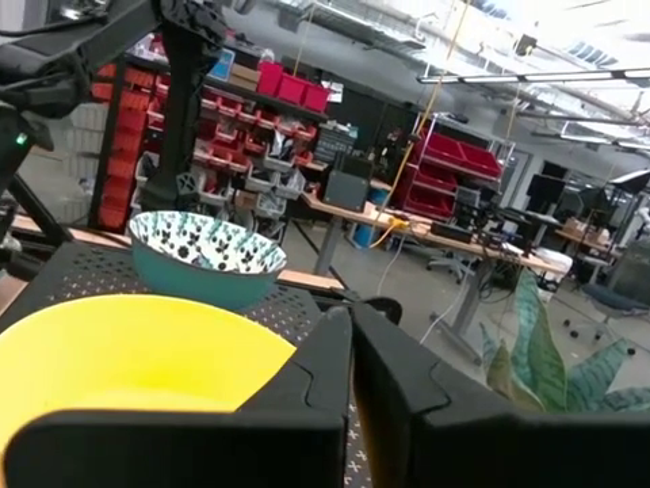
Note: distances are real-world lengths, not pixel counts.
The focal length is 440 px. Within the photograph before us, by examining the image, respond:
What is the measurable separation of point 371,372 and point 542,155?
18.896 ft

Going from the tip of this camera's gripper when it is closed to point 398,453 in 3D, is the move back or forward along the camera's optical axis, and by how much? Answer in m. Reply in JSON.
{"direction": "back", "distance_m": 0.043}

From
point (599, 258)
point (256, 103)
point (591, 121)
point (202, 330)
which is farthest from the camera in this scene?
point (591, 121)

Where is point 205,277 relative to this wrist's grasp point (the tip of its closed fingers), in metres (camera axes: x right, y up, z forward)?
(-0.093, -0.006, 0.206)

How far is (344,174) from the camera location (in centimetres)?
244.3

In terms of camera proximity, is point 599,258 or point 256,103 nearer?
point 256,103

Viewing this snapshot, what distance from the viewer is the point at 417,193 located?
4403 mm

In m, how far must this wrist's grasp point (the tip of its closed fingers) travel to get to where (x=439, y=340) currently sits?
3.15

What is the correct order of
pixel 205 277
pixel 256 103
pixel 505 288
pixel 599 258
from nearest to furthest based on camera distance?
pixel 205 277 → pixel 256 103 → pixel 505 288 → pixel 599 258

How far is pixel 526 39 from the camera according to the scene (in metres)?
4.56

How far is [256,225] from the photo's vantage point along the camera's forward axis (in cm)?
235.1

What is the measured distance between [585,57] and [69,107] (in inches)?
216.43

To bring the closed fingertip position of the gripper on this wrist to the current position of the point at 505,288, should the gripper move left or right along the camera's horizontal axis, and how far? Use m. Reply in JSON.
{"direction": "right", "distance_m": 1.557}

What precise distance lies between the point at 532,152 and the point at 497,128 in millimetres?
497

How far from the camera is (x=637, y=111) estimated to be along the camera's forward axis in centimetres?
486.3

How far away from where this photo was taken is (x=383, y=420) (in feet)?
0.24

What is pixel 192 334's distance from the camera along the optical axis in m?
0.20

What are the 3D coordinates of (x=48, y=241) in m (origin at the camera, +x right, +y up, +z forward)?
(-0.423, 0.003, 0.639)

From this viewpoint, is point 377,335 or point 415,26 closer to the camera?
point 377,335

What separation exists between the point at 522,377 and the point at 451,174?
445.1 cm

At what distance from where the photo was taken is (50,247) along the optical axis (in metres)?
0.63

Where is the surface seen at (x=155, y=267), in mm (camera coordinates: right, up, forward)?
(-127, -18, 319)

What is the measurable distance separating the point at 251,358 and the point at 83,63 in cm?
36.6

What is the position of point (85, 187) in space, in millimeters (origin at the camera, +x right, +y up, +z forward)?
(-1416, 333, 2496)

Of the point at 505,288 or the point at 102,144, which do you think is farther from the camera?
the point at 505,288

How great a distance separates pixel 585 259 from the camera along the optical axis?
14.383 feet
